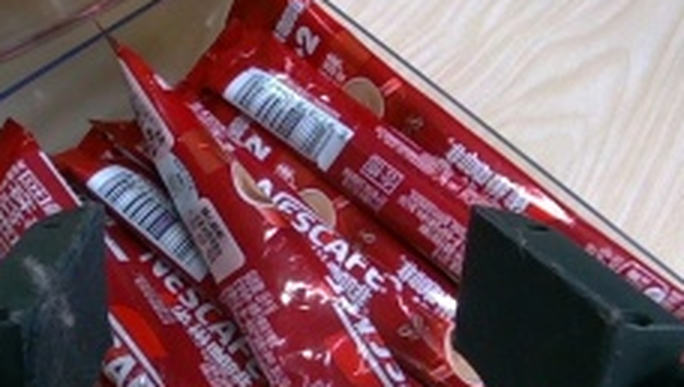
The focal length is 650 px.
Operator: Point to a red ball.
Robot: I can't find the red ball in this picture.
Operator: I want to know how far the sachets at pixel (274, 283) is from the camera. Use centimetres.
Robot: Depth: 13.1 cm.
